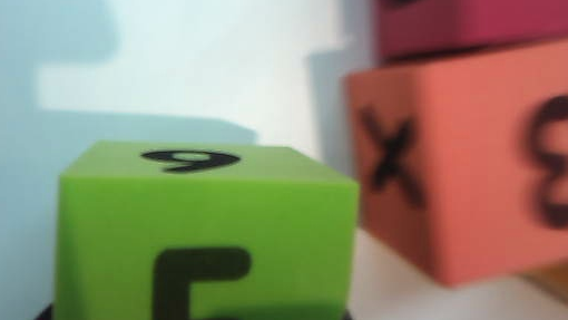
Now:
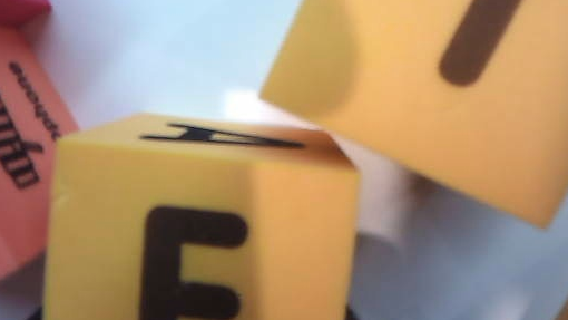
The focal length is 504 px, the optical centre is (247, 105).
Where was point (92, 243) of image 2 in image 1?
out of view
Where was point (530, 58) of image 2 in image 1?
out of view
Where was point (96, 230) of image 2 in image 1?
out of view
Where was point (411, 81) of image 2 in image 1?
out of view
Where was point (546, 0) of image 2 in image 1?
out of view
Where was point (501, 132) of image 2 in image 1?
out of view
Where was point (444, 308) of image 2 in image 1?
out of view
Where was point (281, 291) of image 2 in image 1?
out of view
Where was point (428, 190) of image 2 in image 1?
out of view
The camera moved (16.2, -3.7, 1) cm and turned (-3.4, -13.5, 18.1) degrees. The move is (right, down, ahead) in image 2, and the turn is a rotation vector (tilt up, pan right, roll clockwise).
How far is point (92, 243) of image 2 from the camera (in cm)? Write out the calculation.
Same point in image 1: out of view, so can't triangulate
Estimated depth ≈ 8.2 cm
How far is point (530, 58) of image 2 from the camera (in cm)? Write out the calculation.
Same point in image 1: out of view, so can't triangulate
Estimated depth ≈ 7.8 cm
